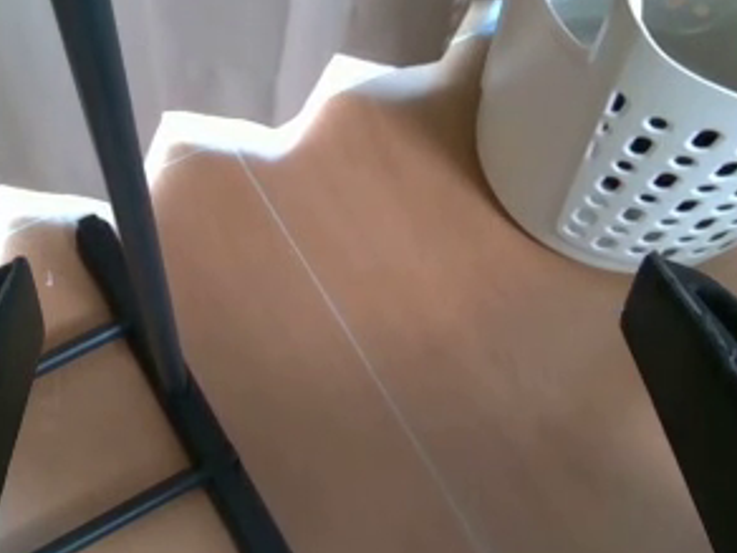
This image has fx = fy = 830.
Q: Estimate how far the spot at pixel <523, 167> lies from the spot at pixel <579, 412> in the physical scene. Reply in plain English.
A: Best guess: 24.4 centimeters.
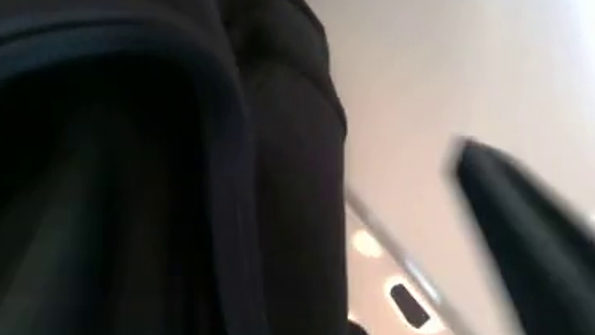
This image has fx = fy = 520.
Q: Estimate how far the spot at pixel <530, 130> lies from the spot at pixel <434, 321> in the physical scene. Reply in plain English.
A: Best guess: 9.2 centimeters.
